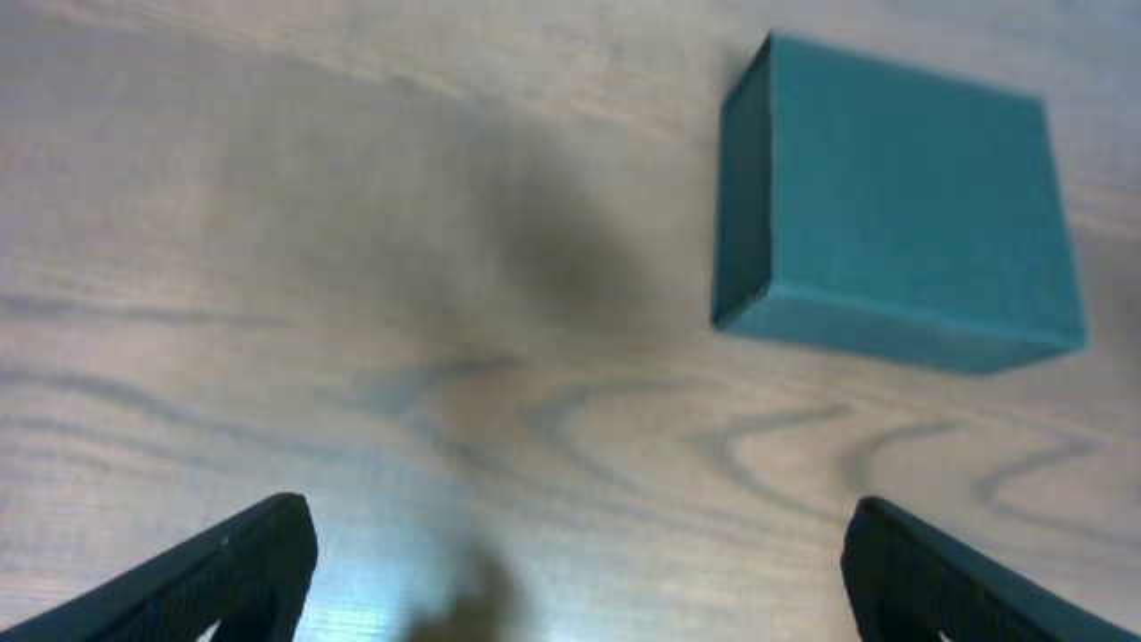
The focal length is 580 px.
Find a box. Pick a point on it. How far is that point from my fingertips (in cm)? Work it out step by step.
Where the fingertips would meet: at (568, 526), depth ≈ 9.5 cm
Box: at (894, 243), depth ≈ 33.3 cm
Ahead = object depth - fingertip depth = 33.3 - 9.5 = 23.8 cm
Right of the fingertips ≈ 18.6 cm
Down from the fingertips ≈ -7.9 cm
Distance = sqrt(ahead^2 + right^2 + down^2) = sqrt(23.8^2 + 18.6^2 + (-7.9)^2) = 31.2 cm
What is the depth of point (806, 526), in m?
0.359
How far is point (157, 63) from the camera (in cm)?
37.3
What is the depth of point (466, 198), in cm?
38.4
